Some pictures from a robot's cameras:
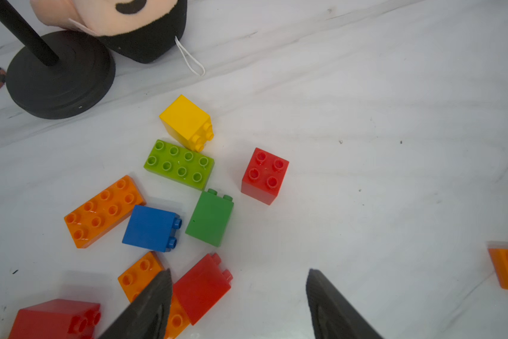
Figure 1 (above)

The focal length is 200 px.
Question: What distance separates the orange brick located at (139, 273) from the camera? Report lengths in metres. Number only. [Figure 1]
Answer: 0.167

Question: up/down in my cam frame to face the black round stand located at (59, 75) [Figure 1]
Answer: up

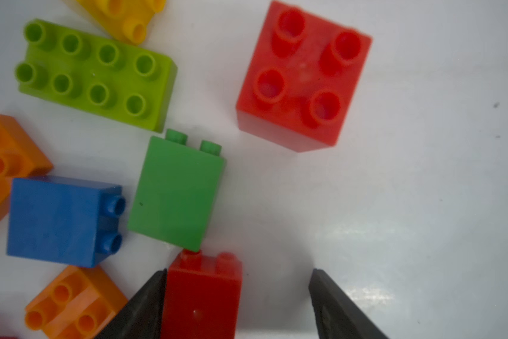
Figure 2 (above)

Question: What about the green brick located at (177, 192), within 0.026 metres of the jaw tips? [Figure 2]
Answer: no

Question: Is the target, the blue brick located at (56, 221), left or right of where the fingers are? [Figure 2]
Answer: left

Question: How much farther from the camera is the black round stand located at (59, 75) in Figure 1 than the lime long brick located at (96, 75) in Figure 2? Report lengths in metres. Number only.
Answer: 0.132

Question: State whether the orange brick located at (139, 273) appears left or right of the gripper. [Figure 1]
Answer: left

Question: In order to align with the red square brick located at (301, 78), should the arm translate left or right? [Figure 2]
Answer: right

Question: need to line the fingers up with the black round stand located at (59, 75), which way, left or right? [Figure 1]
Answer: left

